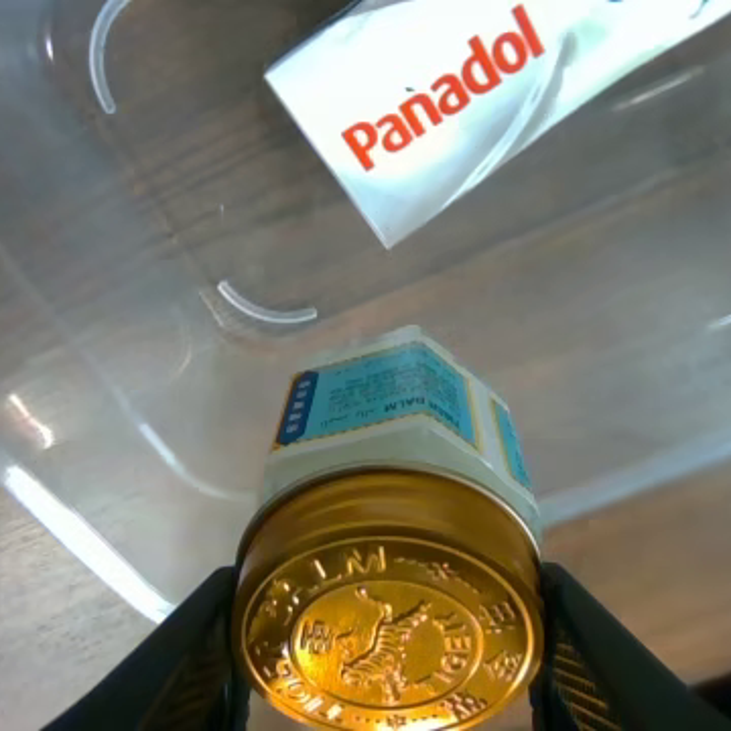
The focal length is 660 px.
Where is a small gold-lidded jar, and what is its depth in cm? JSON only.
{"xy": [386, 618], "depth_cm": 7.8}
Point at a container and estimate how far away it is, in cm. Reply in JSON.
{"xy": [49, 210], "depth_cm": 18.6}
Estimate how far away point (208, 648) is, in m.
0.075
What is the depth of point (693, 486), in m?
0.271
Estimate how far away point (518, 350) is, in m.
0.227
